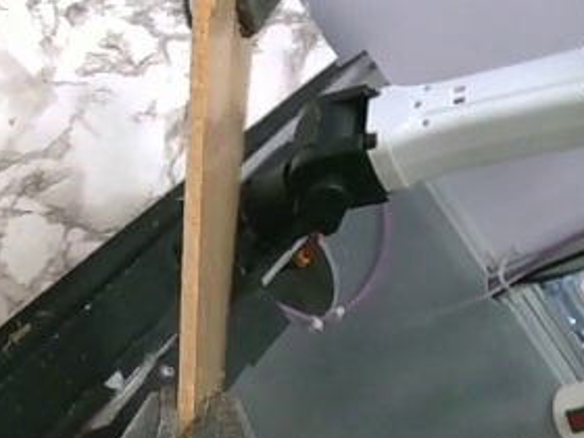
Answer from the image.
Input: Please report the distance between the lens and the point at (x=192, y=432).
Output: Around 115 mm
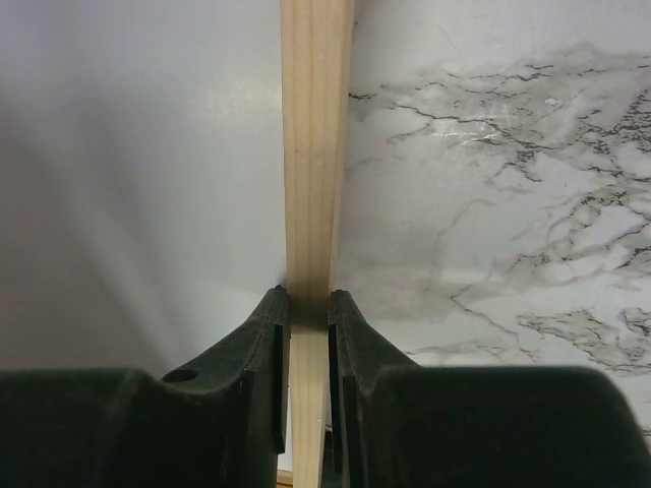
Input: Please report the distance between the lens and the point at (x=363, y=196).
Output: Around 148 mm
